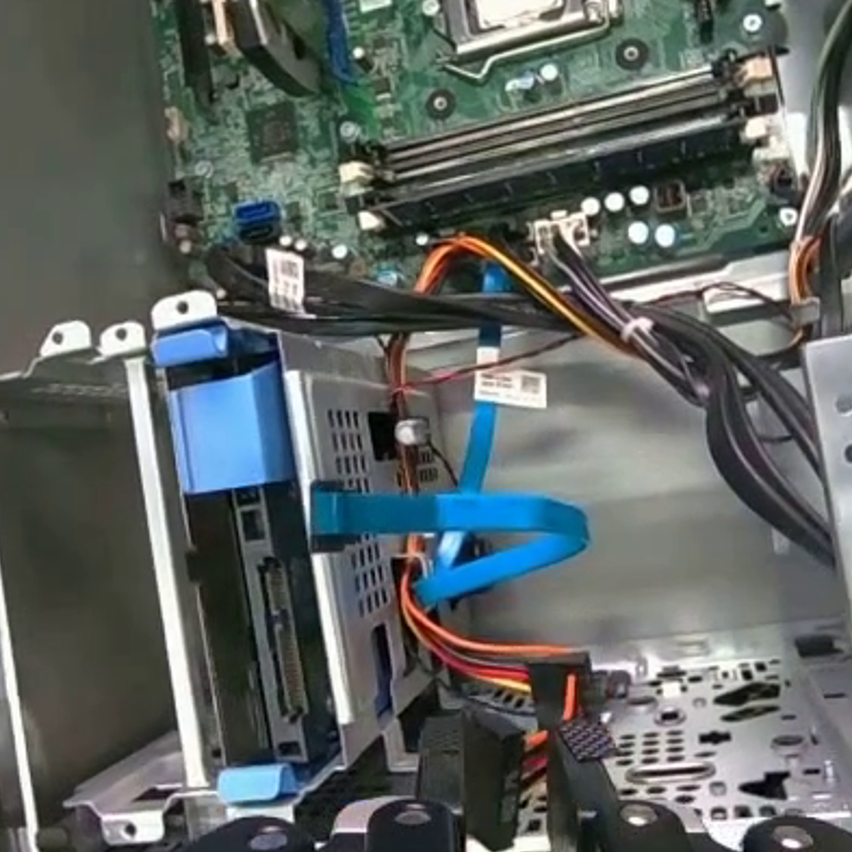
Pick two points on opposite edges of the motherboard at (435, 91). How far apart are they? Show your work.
Real span ≈ 25.0 cm
Edge pixels: (165, 91), (775, 91)
Apparent span = 775 - 165 = 610 px
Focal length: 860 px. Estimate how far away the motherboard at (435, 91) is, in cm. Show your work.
Distance from the camera = focal length · real span / apparent span = 860 · 25.0 / 610 = 35.2 cm
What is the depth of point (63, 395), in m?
0.266
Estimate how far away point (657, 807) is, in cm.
11.6
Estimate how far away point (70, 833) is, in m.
0.206
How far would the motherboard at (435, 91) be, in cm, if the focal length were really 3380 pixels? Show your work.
Distance from the camera = focal length · real span / apparent span = 3380 · 25.0 / 610 = 138.5 cm
